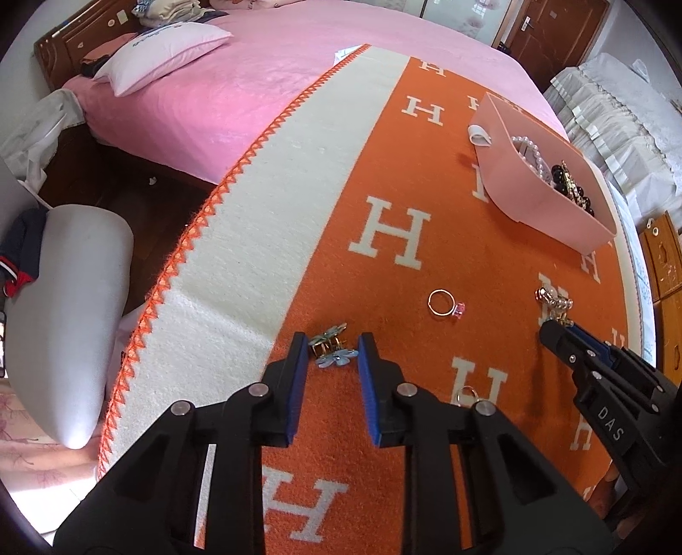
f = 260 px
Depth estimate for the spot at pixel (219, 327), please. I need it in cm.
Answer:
12.4 centimeters
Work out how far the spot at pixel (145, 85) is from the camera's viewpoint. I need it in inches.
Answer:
16.4 inches
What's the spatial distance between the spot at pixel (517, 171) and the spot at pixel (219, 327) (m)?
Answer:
0.221 meters
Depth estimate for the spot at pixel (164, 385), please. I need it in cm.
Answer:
10.6 centimeters
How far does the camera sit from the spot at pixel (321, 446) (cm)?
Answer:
10.6 centimeters
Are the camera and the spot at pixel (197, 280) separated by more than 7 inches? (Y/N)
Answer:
N
